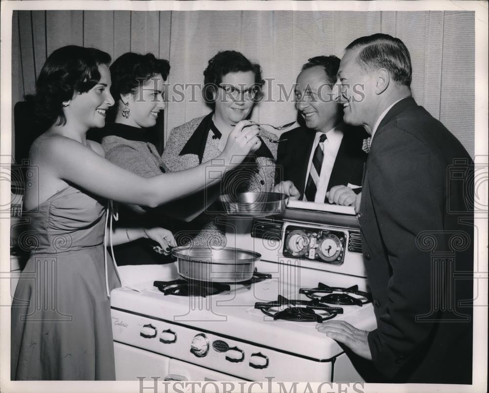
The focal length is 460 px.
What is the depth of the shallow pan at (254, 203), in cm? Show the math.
Endpoints: (219, 199), (288, 198)
Physical size ~ 28.1 cm
Size in the image = sqrt((288 - 219)**2 + (199 - 198)**2) = 69 px
Distance = focal length * physical size / size in the image = 460 * 28.1 / 69 = 187.3 cm
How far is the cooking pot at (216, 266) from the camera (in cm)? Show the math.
Endpoints: (172, 255), (260, 256)
Physical size ~ 31.2 cm
Size in the image = sqrt((260 - 172)**2 + (256 - 255)**2) = 88 px
Distance = focal length * physical size / size in the image = 460 * 31.2 / 88 = 163.1 cm
